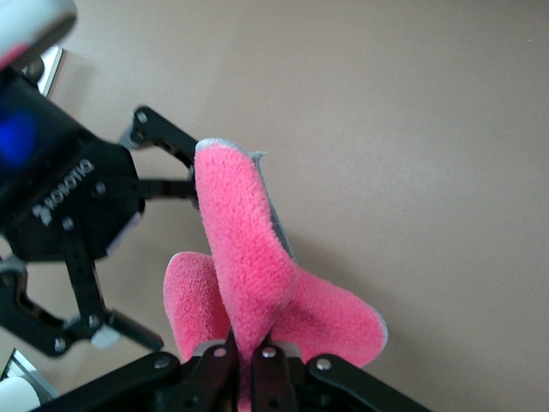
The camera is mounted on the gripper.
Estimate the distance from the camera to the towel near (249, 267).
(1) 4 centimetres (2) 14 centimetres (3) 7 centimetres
2
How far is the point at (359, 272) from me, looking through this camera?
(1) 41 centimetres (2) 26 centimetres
1
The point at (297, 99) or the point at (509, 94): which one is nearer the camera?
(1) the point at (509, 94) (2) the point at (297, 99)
1
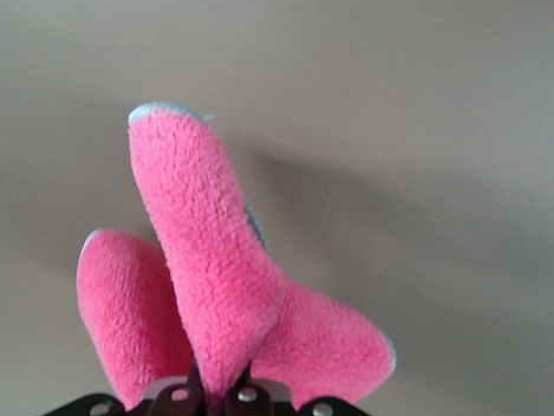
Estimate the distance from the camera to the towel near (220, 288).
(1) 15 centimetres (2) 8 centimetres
1
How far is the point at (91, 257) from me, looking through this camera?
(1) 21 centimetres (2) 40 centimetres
1
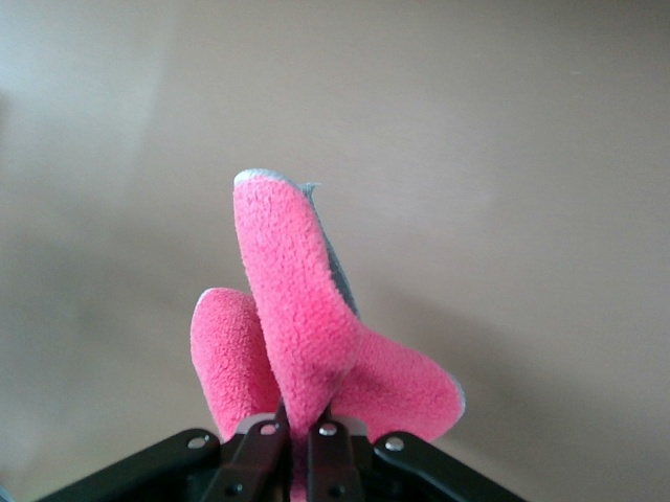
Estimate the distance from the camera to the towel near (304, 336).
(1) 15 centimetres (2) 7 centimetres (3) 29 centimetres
1
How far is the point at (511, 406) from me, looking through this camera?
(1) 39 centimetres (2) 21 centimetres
1
